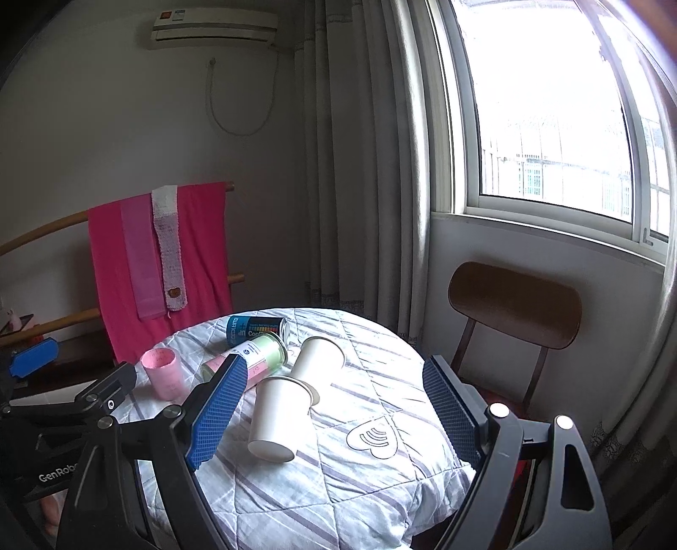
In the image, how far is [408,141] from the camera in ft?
2.493

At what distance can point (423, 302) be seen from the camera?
95.7 centimetres

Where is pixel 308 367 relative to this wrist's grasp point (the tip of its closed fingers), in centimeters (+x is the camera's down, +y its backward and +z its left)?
(6.8, -21.0, 3.5)

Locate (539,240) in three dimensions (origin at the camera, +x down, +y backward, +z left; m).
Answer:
(-0.148, -0.584, -0.608)

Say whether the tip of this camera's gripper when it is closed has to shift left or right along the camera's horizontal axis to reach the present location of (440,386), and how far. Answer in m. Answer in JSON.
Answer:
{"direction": "right", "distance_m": 0.041}

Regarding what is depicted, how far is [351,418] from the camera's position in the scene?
1.018 ft

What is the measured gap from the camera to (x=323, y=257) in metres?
1.353

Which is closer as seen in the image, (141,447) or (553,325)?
(141,447)

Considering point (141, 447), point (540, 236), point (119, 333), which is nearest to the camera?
point (141, 447)

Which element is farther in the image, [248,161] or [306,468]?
[248,161]

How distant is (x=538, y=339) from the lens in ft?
1.819

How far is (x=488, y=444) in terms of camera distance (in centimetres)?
5.9

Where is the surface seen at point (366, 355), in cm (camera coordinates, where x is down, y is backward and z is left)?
(11.5, -45.1, -5.8)

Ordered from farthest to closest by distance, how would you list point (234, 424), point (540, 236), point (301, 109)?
point (301, 109)
point (540, 236)
point (234, 424)

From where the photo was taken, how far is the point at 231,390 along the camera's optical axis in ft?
0.312

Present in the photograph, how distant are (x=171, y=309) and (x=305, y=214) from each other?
893mm

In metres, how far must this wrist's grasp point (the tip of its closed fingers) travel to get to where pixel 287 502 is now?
0.192

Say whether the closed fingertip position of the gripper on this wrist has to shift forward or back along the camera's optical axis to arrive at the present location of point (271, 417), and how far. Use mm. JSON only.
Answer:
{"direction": "forward", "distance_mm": 120}

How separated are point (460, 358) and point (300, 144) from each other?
4.832 feet

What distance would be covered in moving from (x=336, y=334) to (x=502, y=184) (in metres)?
0.836

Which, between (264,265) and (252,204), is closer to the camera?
(252,204)

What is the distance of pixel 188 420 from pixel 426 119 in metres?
1.022

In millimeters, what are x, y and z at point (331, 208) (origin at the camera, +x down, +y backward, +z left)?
(-403, -1249, 9)

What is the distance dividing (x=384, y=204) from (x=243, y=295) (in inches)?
39.97

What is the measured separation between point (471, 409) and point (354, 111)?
121.7 cm

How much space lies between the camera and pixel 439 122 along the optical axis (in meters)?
0.746

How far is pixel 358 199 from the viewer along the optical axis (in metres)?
1.094
